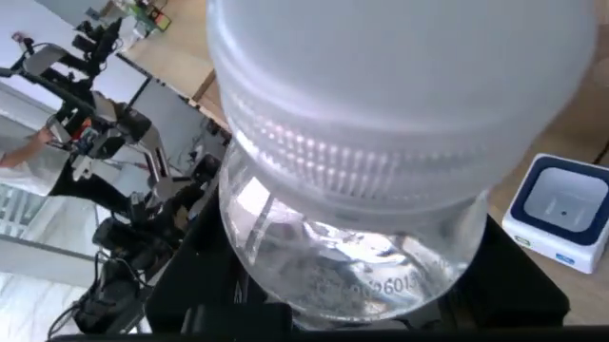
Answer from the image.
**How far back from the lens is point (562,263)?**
approximately 364 millimetres

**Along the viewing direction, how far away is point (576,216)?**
approximately 358 millimetres

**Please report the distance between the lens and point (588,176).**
approximately 392 millimetres

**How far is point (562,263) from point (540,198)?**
approximately 80 millimetres

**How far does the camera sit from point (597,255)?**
approximately 338 millimetres

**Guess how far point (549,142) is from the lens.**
approximately 475 millimetres

